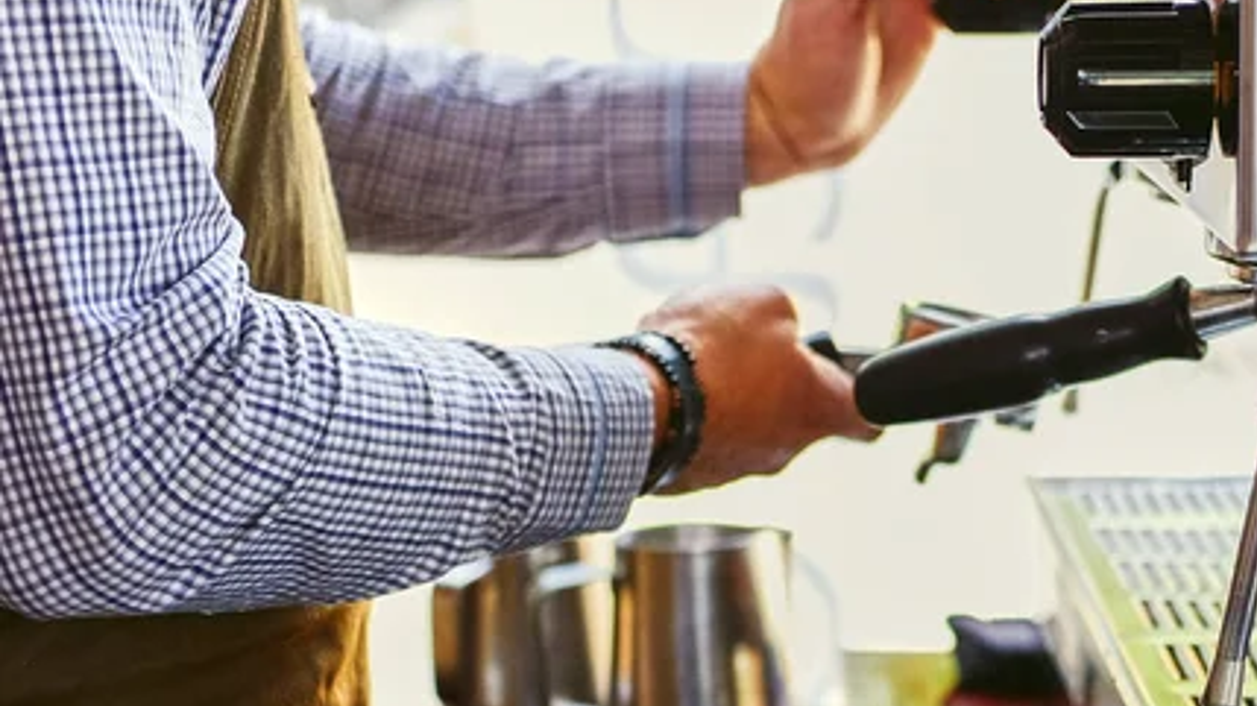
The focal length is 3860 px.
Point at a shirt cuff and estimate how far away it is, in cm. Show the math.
Location: (587, 443)
Endpoints: (561, 537), (607, 350)
Size in the image = √((607 - 561)² + (537 - 350)²) = 193 px
True size ≈ 10.1 cm
Distance = focal length × true size / size in the image = 3860 × 10.1 / 193 = 202.0 cm
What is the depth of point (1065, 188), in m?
2.852
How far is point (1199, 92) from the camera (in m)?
1.704
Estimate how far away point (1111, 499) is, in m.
2.458
